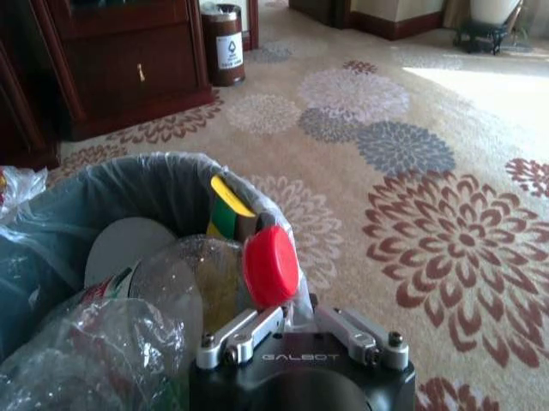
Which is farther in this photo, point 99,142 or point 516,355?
point 99,142

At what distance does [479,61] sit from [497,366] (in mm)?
1764

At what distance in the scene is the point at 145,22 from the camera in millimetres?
1101

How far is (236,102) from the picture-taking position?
4.471ft

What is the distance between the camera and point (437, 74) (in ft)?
5.258

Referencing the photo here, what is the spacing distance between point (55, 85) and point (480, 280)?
60.76 inches

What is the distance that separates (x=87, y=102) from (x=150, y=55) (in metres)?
0.285

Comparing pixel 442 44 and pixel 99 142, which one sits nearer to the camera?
pixel 99 142

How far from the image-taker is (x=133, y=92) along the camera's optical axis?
1.181m

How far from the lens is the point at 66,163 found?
40.32 inches

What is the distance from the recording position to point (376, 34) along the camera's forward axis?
217.1cm

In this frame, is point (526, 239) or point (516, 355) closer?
point (516, 355)

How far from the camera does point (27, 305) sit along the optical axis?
0.203 m

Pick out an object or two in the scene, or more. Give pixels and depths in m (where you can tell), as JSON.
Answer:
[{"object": "red cap", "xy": [272, 266]}, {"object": "yellow-green wrapper", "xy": [226, 215], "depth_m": 0.198}]

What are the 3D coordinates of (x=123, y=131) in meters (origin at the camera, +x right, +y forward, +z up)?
(-0.651, 1.176, 0.250)

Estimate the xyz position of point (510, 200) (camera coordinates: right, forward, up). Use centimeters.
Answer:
(73.8, 87.5, 2.2)

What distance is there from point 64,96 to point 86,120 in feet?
0.303

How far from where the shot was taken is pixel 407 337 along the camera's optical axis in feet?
1.924
